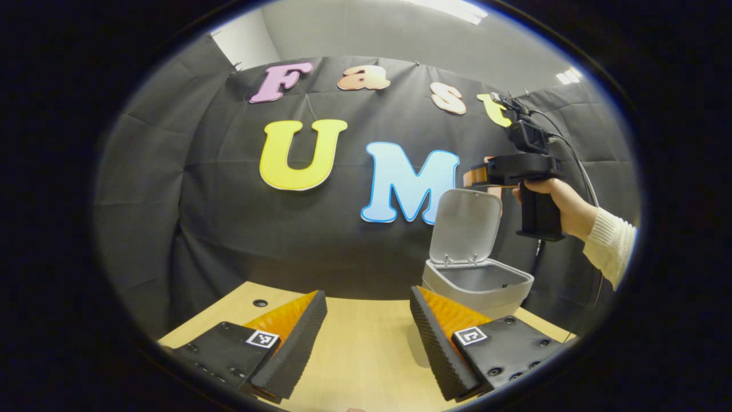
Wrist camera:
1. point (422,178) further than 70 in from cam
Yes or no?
No
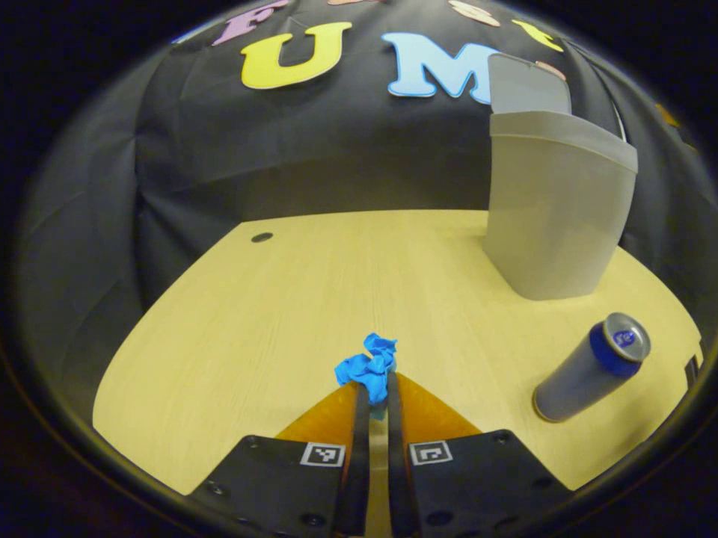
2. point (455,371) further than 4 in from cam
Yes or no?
Yes
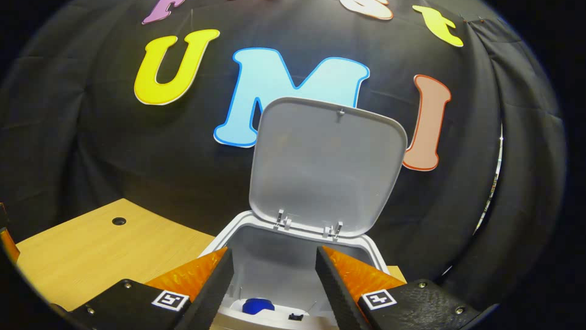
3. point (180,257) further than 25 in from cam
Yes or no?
No
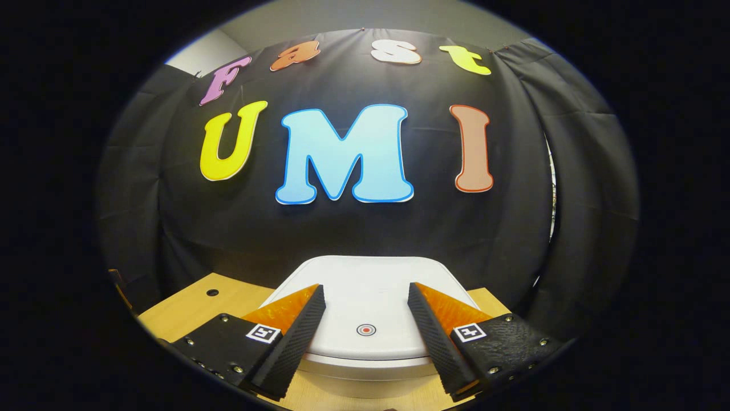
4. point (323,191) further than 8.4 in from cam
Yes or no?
Yes
